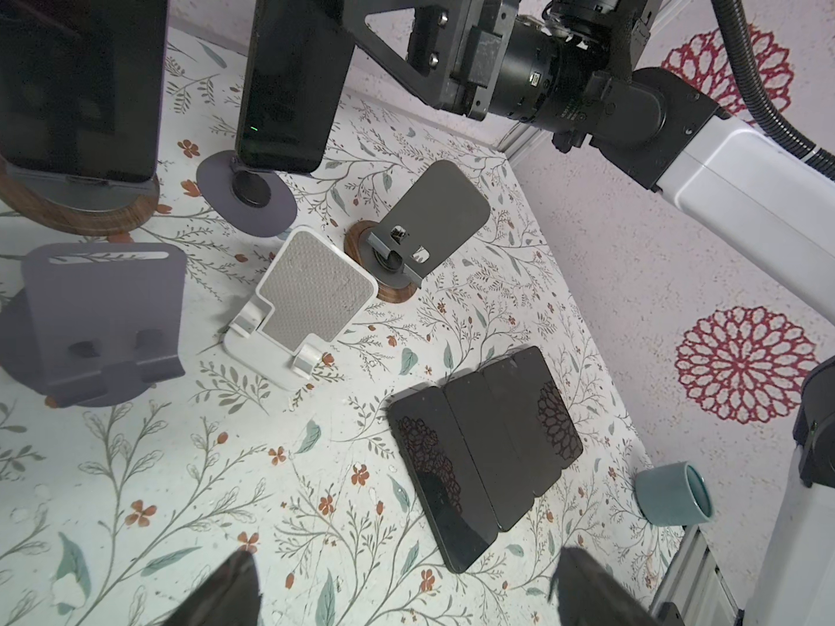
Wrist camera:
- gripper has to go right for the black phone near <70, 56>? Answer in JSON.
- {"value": false}
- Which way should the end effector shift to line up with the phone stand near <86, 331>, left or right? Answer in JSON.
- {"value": "left"}
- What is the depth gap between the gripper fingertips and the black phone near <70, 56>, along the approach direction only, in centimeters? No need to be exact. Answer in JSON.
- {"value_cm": 17}
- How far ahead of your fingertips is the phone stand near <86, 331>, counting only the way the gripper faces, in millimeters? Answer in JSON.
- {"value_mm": 109}
